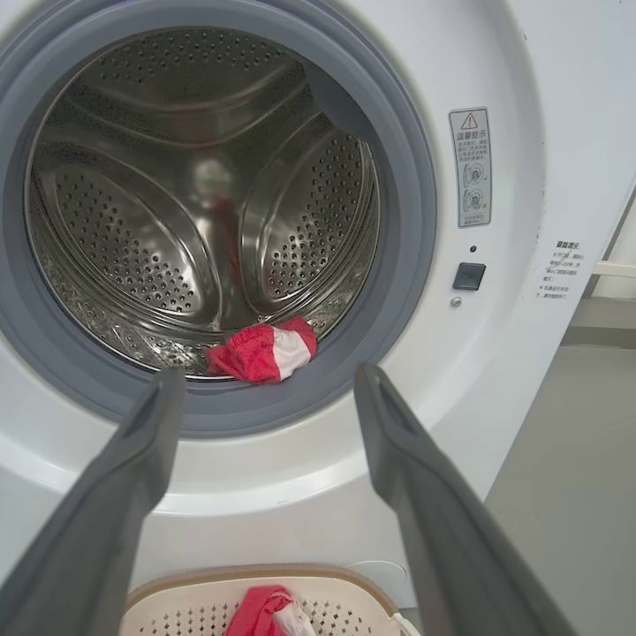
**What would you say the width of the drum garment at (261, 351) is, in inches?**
Probably around 2.3 in.

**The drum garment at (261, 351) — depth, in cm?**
About 43.1 cm from the camera.

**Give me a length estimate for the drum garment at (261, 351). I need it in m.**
Roughly 0.116 m at its longest.

